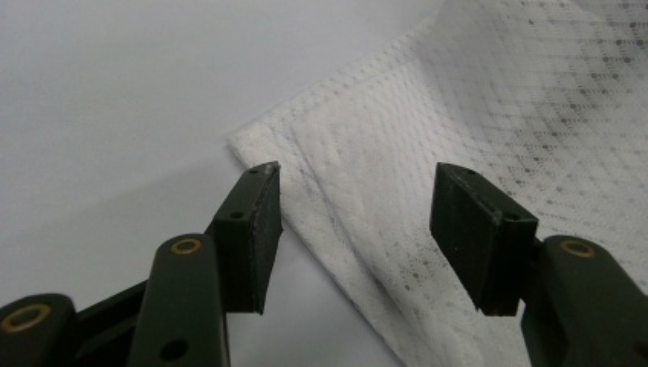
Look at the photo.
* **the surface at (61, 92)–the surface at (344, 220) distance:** 11.5 centimeters
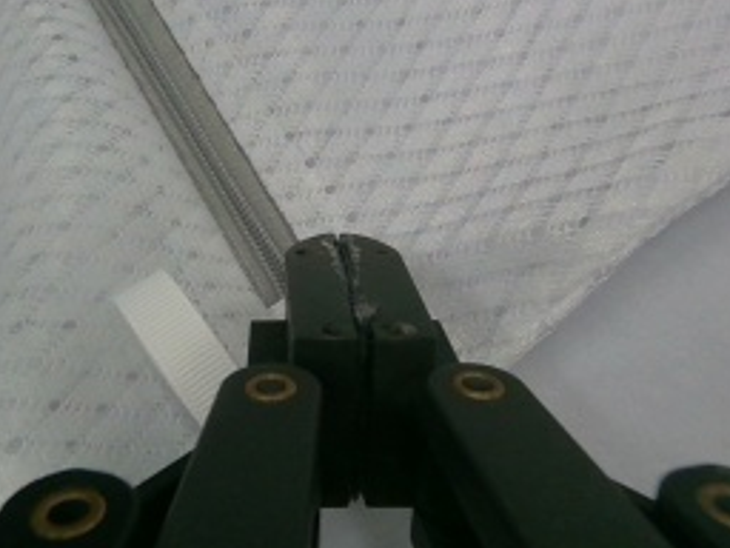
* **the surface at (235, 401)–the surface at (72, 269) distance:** 4.6 centimeters
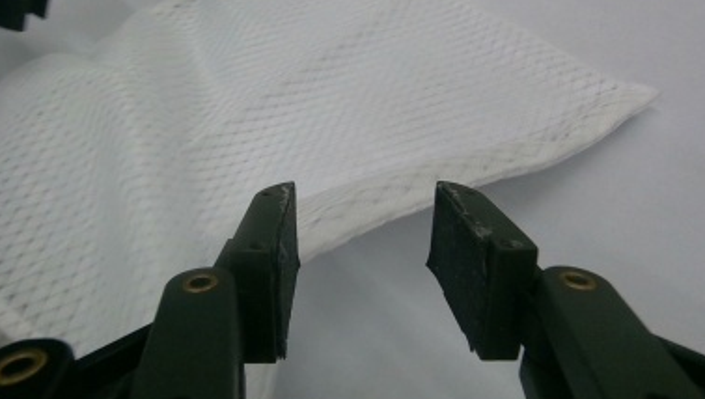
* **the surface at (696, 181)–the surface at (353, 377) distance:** 16.4 centimeters
